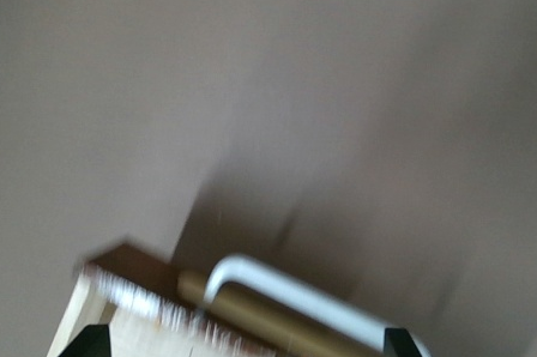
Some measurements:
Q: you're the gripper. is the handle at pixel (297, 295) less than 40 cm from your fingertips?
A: Yes.
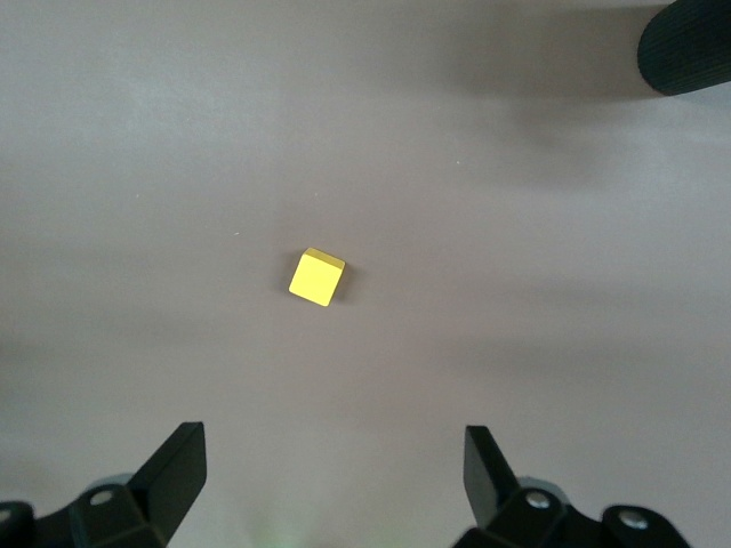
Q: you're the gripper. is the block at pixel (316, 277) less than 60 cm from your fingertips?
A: Yes.
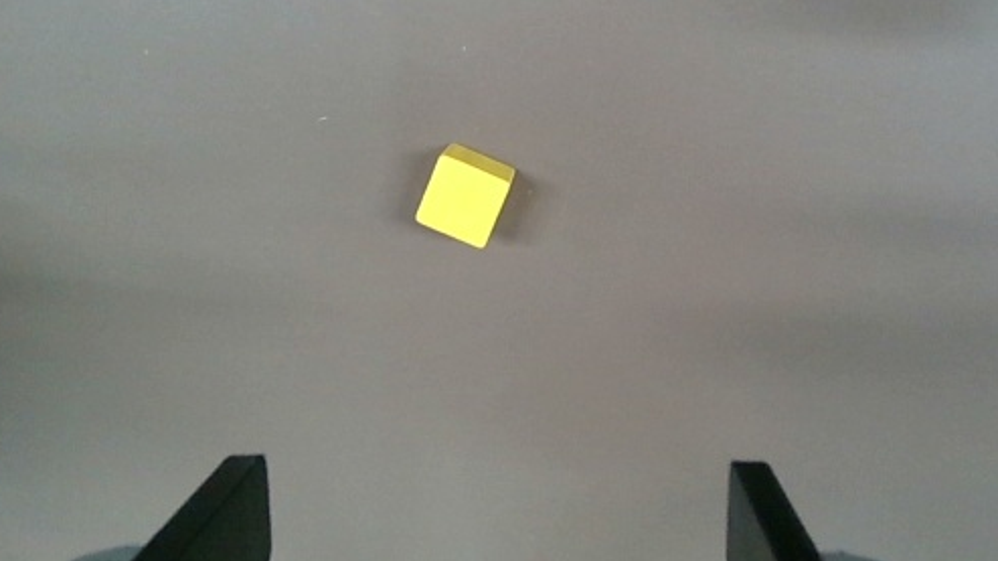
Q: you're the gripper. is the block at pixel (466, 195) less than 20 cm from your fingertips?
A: No.
